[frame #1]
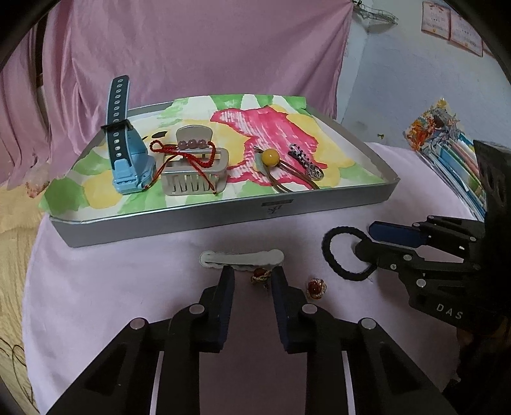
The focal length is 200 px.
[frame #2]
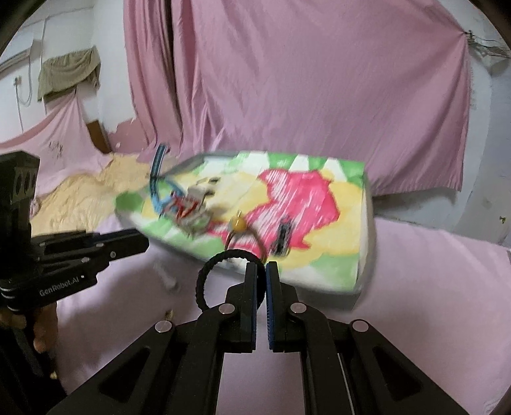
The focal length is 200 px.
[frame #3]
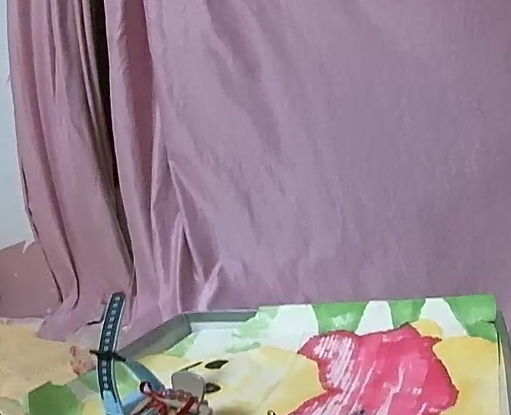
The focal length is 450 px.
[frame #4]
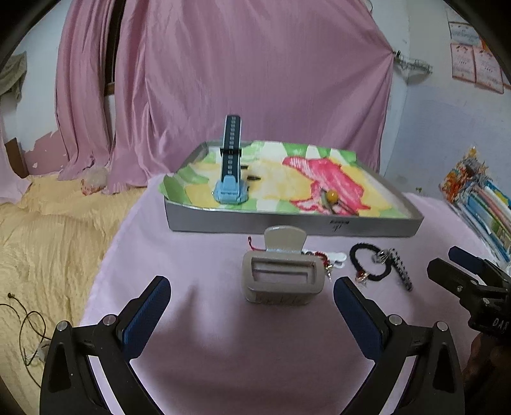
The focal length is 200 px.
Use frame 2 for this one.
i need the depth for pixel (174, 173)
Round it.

roughly 0.39 meters

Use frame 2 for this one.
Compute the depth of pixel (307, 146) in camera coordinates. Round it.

roughly 0.92 meters

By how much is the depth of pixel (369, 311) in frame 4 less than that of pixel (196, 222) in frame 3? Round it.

1.04 meters

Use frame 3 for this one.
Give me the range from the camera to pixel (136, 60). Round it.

roughly 1.23 meters

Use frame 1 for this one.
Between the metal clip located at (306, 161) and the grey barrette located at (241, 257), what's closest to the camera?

the grey barrette

